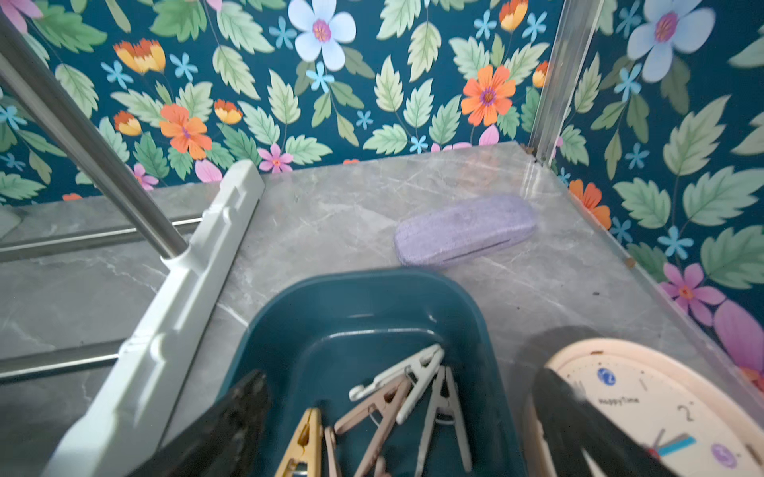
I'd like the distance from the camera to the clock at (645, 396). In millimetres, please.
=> 163
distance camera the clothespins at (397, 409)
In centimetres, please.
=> 18.2
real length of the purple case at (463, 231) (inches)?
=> 6.1
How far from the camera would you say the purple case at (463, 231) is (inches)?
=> 10.8
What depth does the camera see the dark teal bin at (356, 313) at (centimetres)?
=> 22.4
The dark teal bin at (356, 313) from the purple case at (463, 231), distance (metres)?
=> 0.130
